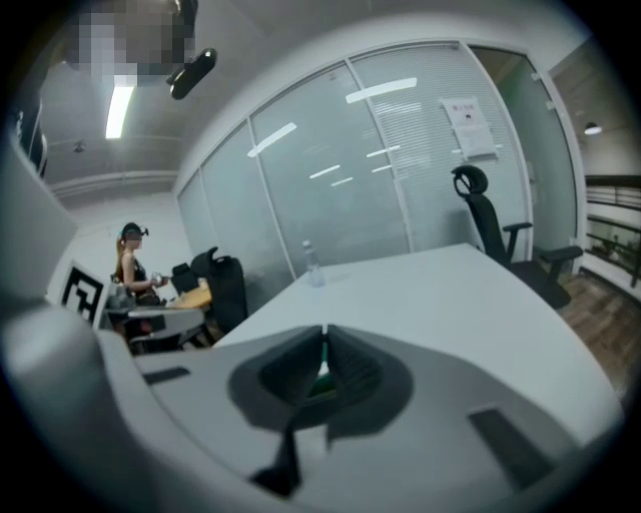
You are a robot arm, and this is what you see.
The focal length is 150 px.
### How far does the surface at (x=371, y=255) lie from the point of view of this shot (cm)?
116 cm

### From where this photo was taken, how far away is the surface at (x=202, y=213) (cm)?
185 cm

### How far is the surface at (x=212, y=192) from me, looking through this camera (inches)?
65 in

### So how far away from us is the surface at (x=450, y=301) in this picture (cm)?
34 cm

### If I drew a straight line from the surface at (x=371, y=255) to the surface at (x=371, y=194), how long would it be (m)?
0.47 m

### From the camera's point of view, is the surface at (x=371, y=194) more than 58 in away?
no

